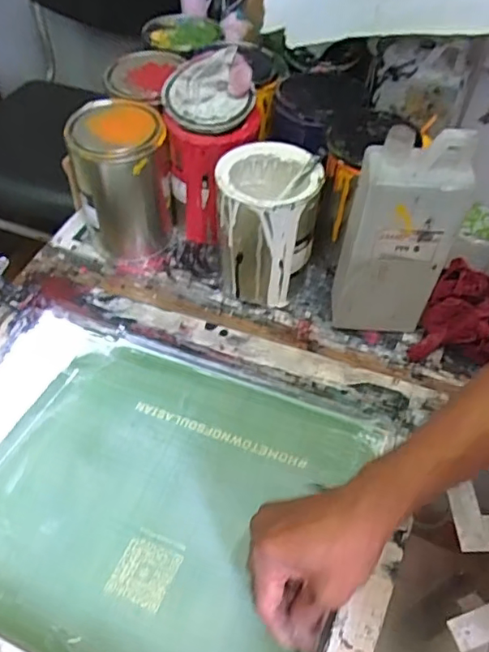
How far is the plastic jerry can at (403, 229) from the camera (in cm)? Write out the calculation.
Edge pixels: (448, 128), (395, 332)
Actual span ≈ 21.2 cm
Span in the image = √((448 - 395)² + (332 - 128)²) = 211 px
Focal length ≈ 550 px
Distance = focal length · actual span / span in the image = 550 · 21.2 / 211 = 55.3 cm
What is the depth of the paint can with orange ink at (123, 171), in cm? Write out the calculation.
Edge pixels: (110, 98), (134, 265)
Actual span ≈ 20.5 cm
Span in the image = √((134 - 110)² + (265 - 98)²) = 169 px
Distance = focal length · actual span / span in the image = 550 · 20.5 / 169 = 66.7 cm
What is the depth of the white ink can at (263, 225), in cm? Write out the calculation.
Edge pixels: (278, 142), (248, 304)
Actual span ≈ 18.6 cm
Span in the image = √((278 - 248)² + (304 - 142)²) = 165 px
Distance = focal length · actual span / span in the image = 550 · 18.6 / 165 = 62.0 cm
